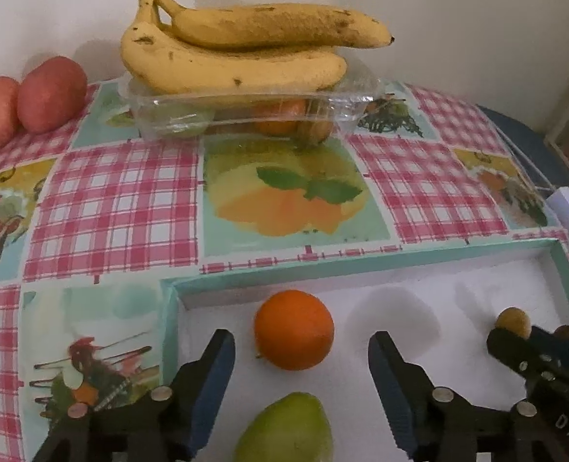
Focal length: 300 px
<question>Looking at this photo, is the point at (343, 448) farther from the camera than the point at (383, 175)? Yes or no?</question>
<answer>no</answer>
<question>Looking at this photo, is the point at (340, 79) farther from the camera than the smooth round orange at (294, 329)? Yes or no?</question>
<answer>yes</answer>
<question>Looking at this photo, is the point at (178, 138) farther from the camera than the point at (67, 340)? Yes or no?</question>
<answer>yes</answer>
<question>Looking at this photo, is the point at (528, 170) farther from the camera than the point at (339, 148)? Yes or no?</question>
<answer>yes</answer>
